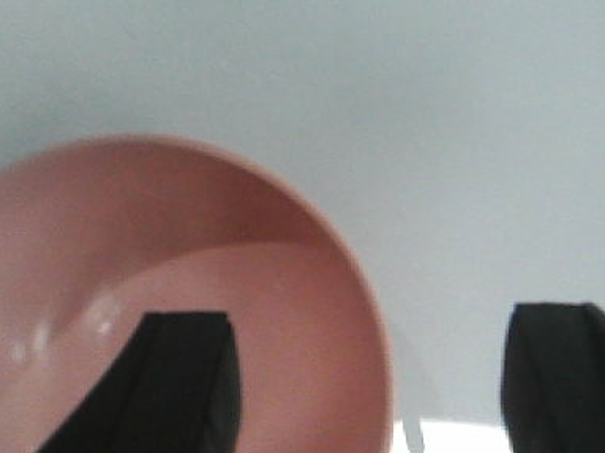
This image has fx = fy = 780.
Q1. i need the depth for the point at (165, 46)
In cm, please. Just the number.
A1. 26

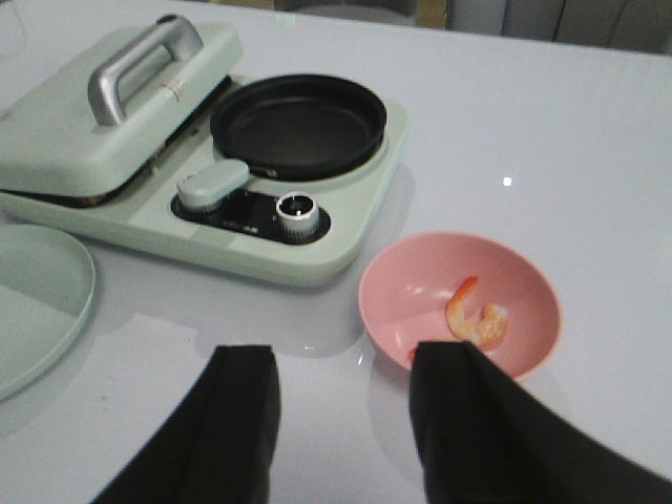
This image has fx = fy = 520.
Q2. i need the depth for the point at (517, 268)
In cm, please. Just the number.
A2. 38

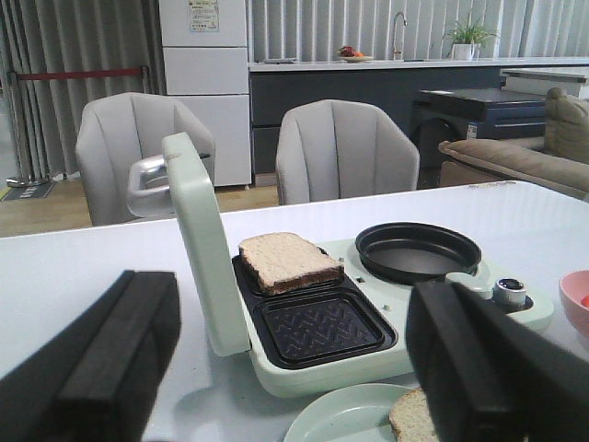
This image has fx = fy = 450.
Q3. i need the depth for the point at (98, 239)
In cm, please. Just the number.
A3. 82

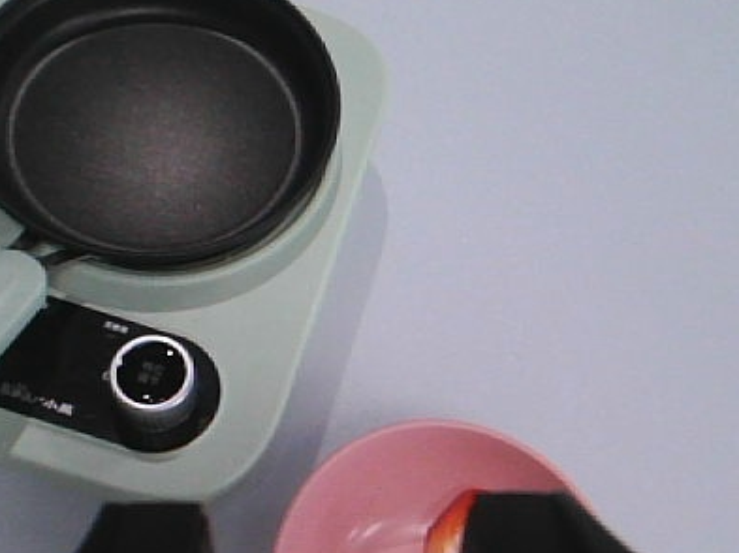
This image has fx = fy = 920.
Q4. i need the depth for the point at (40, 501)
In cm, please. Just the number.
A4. 39

